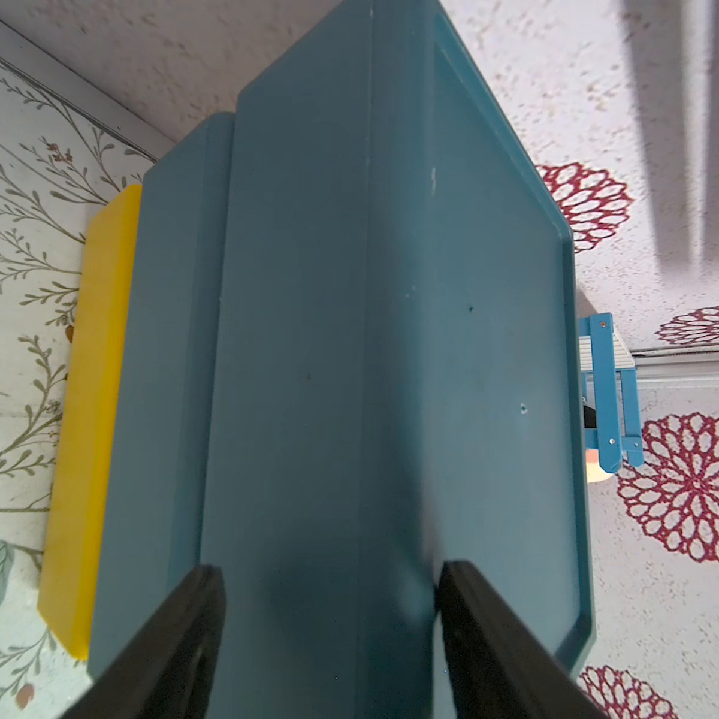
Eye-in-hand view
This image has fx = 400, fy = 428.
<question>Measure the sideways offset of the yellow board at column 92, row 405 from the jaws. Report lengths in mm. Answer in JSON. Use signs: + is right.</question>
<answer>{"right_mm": -114}</answer>
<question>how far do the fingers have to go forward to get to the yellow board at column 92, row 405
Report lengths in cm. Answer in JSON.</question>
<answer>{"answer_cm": 9}</answer>
